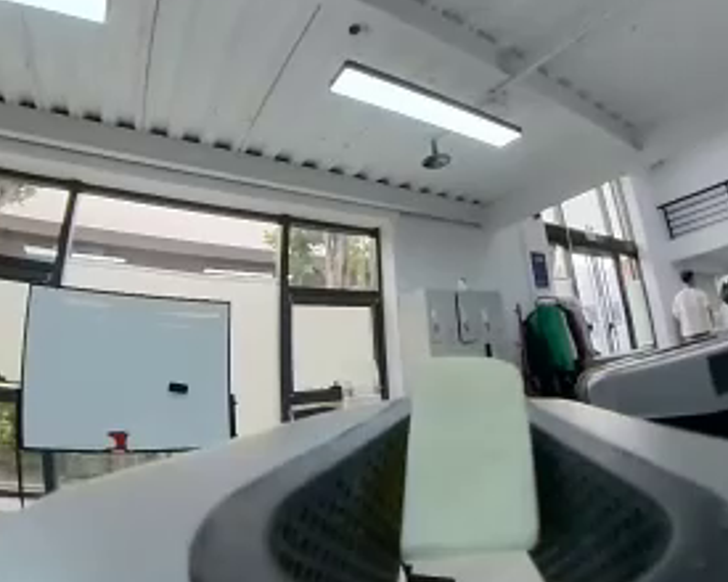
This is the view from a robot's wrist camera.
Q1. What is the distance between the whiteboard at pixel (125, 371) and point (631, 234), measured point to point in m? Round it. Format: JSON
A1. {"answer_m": 8.3}

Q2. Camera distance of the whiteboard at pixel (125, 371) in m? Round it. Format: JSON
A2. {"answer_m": 2.3}

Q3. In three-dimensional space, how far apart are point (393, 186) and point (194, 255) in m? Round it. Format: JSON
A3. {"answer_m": 1.9}

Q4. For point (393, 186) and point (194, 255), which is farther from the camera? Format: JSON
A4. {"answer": "point (393, 186)"}

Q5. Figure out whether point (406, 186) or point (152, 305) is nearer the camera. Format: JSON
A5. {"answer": "point (152, 305)"}

